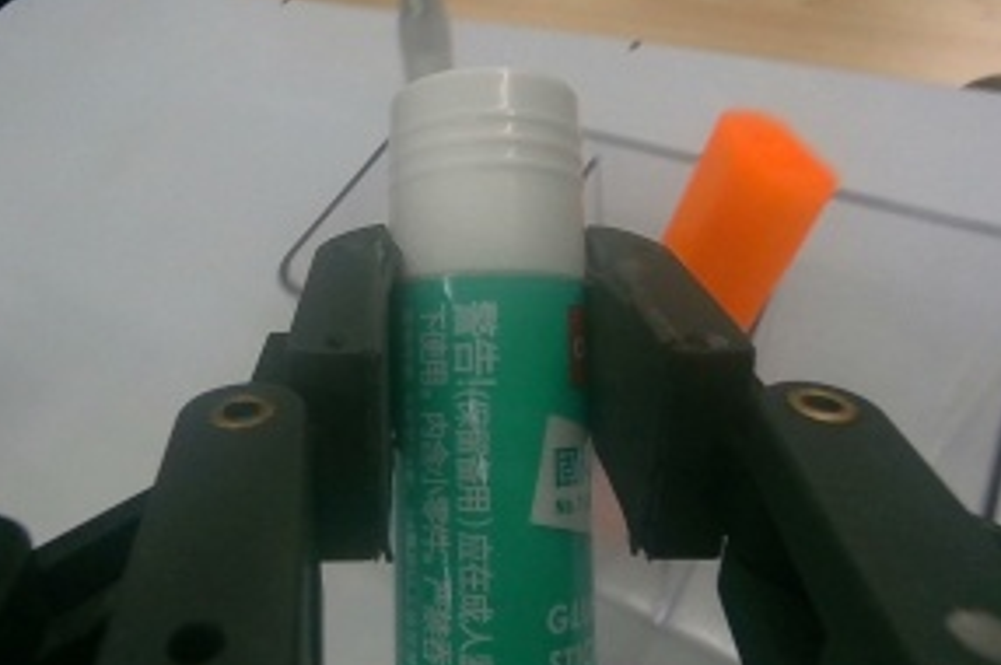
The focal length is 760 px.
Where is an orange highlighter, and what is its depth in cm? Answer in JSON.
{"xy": [747, 208], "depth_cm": 12.8}
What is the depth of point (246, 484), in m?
0.061
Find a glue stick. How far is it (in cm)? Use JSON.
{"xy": [484, 313], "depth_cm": 9.0}
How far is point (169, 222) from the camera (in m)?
0.329
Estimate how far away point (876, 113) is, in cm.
29.0
